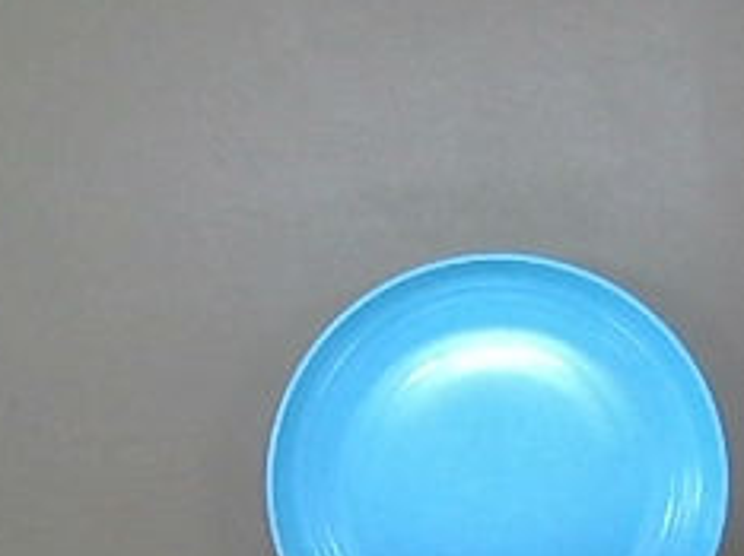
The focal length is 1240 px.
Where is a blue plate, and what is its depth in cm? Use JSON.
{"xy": [500, 465], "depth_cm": 54.3}
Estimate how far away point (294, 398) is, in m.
0.53
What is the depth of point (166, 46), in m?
0.55
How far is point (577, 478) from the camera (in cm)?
54.3
